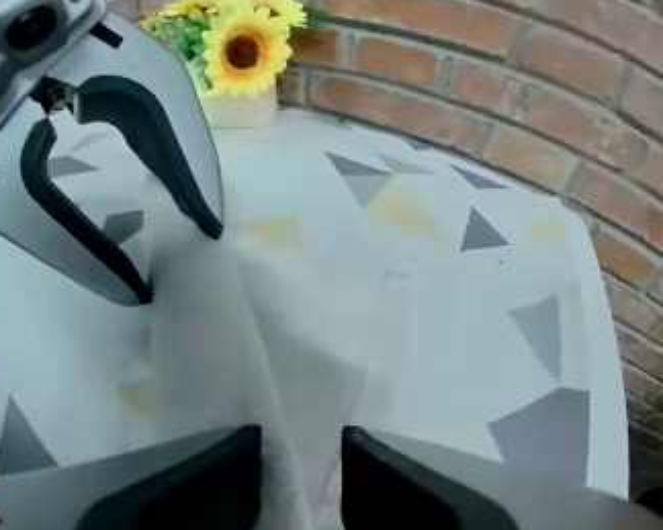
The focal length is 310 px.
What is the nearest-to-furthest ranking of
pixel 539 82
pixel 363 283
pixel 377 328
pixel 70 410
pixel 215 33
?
1. pixel 70 410
2. pixel 377 328
3. pixel 363 283
4. pixel 215 33
5. pixel 539 82

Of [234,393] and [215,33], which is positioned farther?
[215,33]

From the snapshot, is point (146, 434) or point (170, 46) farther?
point (170, 46)

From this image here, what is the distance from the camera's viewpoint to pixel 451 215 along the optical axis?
0.890ft

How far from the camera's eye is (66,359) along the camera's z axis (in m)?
0.12

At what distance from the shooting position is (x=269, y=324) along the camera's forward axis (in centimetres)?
16.4

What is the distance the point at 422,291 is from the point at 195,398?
147mm

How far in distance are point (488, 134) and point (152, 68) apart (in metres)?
0.36

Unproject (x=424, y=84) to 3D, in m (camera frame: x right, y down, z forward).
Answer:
(0.113, -0.215, 0.340)

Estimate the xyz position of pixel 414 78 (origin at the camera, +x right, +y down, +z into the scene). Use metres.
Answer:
(0.101, -0.223, 0.341)

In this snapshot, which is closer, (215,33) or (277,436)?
(277,436)

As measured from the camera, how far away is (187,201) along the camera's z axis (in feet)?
0.46

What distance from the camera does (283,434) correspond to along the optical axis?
121mm

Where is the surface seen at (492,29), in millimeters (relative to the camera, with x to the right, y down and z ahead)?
(174, -251, 271)

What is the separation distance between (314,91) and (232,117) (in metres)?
0.12

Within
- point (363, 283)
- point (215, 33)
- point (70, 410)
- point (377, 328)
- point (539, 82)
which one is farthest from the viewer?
point (539, 82)

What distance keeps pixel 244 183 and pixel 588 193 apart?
39.0 cm

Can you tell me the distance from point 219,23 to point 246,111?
0.375 feet

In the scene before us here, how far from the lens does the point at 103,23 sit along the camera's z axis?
0.09 m

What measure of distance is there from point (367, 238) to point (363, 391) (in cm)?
12.0

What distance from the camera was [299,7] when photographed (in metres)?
0.29

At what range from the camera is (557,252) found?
256 mm

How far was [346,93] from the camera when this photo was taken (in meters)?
0.39
